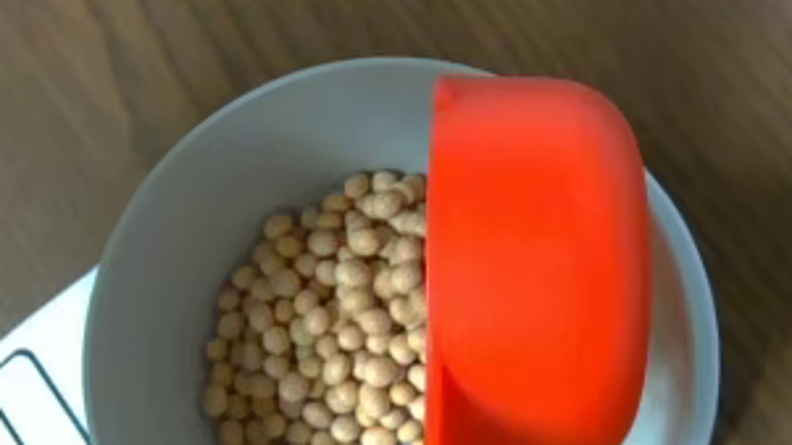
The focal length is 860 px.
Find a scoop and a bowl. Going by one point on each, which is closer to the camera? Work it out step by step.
Scoop: at (538, 256), depth ≈ 10.4 cm
Bowl: at (332, 122), depth ≈ 18.6 cm
Comparison: 10.4 < 18.6
Closer: scoop
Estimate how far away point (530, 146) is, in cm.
11.0
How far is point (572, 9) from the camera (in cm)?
25.5
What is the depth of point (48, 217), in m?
0.26
